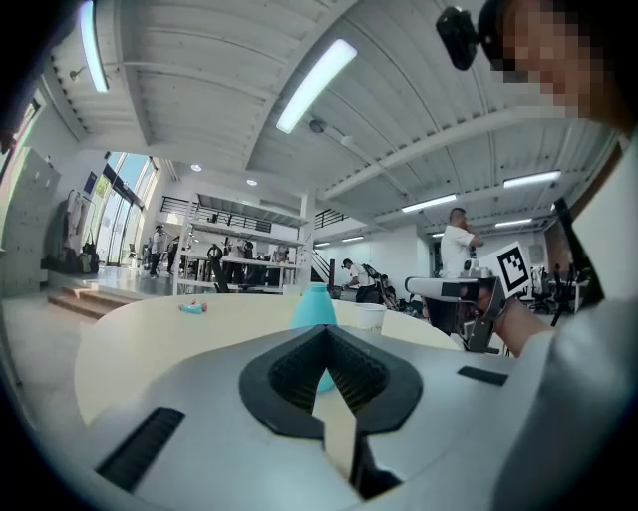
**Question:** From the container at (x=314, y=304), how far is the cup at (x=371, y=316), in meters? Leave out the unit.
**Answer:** 0.18

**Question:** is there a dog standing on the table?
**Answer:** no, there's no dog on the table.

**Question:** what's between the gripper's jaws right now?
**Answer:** the jaws are around or right in front of a turquoise bottle-shaped object on the table.

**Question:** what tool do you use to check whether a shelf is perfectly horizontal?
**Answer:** a spirit level

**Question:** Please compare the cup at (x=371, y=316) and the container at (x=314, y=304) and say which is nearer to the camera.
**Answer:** container

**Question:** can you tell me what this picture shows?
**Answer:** it's a wide-angle view from a gripper over a pale round table with a turquoise object and a white cup on it, in a big bright workshop-like room with shelves and several people.

